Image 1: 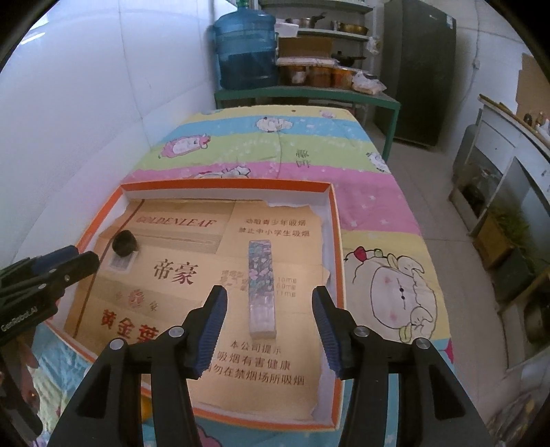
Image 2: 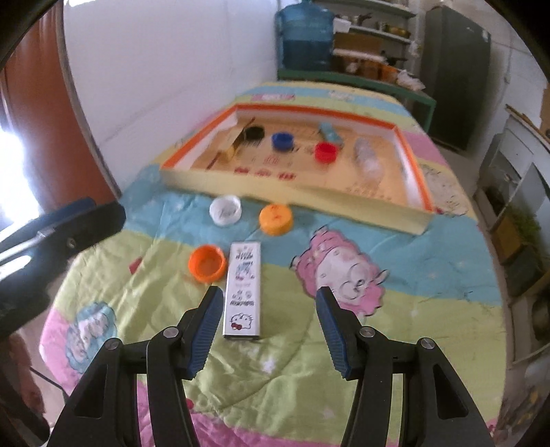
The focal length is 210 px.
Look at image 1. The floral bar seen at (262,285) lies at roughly 15.9 centimeters from the camera.
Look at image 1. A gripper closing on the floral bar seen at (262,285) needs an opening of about 2.0 centimeters.
